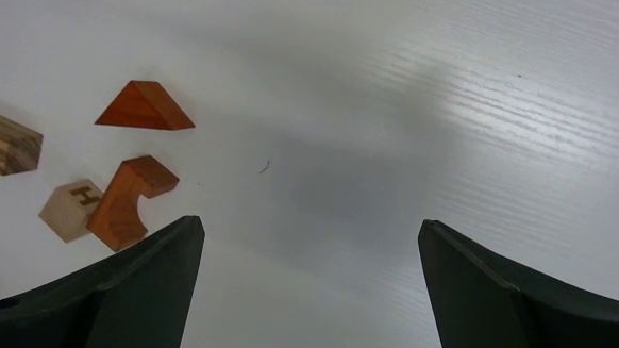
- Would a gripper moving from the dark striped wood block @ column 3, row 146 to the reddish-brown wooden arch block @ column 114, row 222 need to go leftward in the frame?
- No.
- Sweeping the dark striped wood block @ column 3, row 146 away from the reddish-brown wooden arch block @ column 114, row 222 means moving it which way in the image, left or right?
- Left.
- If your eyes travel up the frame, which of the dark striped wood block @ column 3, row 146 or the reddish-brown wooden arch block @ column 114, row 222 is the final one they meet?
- The dark striped wood block.
